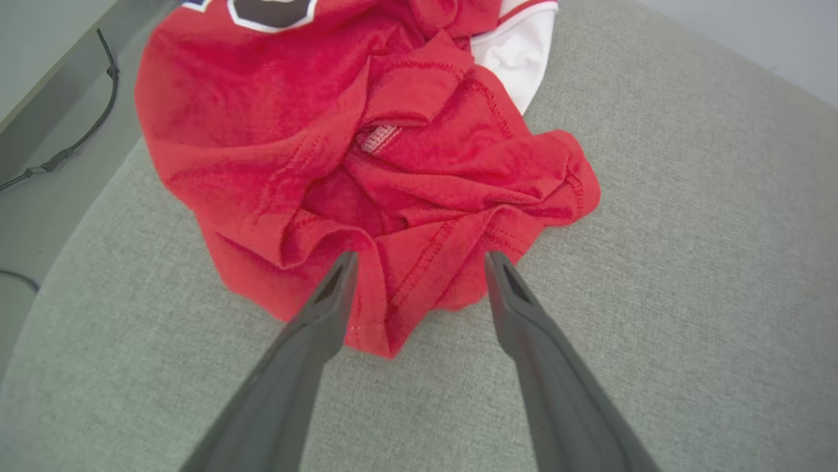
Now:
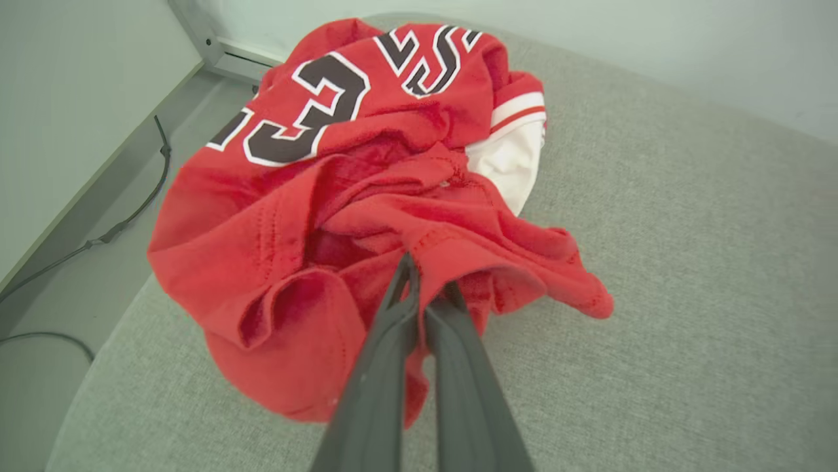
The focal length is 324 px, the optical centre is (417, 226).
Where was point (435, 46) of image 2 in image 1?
out of view
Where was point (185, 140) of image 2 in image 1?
[136, 61]
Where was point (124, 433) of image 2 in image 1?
[96, 329]
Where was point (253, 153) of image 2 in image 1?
[239, 15]
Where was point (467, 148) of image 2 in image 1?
[473, 40]
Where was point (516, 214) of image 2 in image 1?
[524, 110]
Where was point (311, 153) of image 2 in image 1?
[307, 17]
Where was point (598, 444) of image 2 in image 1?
[594, 326]
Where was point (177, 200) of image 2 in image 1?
[152, 61]
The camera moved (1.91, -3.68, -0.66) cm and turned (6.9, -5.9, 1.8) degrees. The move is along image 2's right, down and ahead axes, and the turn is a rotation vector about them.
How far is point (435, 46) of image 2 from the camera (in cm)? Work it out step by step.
Same point in image 1: out of view, so can't triangulate
Estimated depth ≈ 17.9 cm
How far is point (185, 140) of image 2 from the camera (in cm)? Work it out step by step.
Same point in image 1: (136, 61)
Lens distortion: too large to triangulate
Estimated depth ≈ 67.0 cm
